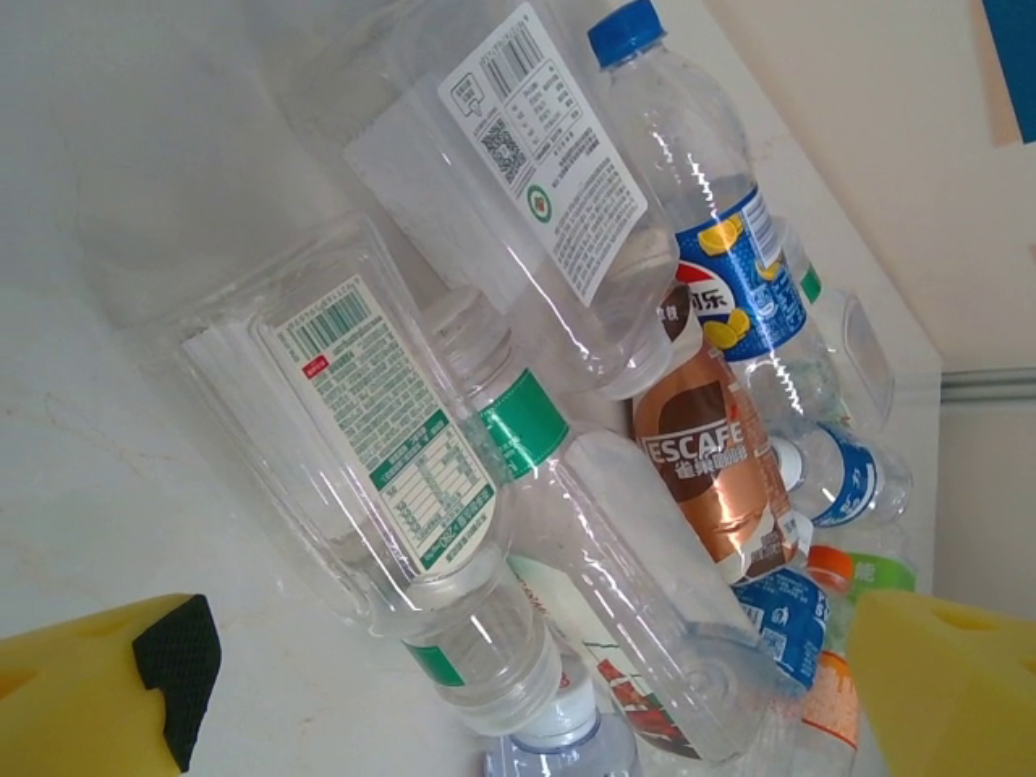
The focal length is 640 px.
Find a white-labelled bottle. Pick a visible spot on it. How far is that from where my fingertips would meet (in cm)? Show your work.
Where the fingertips would meet: at (529, 624), depth ~ 9.4 cm
White-labelled bottle: at (844, 478), depth ~ 34.8 cm
Ahead = object depth - fingertip depth = 34.8 - 9.4 = 25.4 cm
Right of the fingertips ~ 17.7 cm
Down from the fingertips ~ 1.5 cm
Total distance = sqrt(ahead**2 + right**2 + down**2) = sqrt(25.4**2 + 17.7**2 + 1.5**2) = 31.0 cm
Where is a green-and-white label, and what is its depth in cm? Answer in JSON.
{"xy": [350, 363], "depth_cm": 14.5}
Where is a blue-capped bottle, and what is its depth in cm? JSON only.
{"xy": [677, 122], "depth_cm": 28.4}
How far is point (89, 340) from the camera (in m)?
0.161
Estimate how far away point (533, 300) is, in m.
0.209
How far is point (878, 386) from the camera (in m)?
0.406
